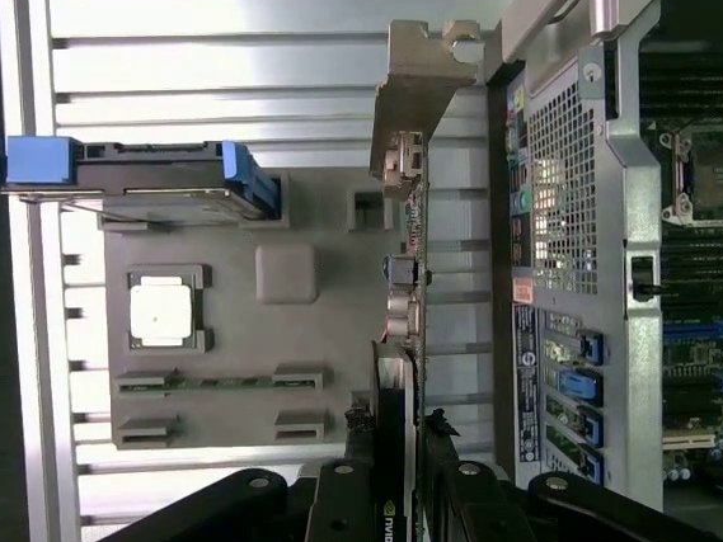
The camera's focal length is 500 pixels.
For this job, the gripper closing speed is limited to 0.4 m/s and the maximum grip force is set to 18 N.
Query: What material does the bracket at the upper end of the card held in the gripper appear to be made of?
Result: The bracket appears to be made of metal.
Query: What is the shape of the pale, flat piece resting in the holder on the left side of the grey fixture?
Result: Roughly square
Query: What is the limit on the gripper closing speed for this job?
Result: 0.4 m/s
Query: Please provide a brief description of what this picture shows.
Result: A black gripper holds a graphics card edge-on above a grey fixture of computer parts on a slatted metallic surface, with an open computer chassis to the right.
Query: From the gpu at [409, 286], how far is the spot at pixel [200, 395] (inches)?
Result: roughly 10.7 inches
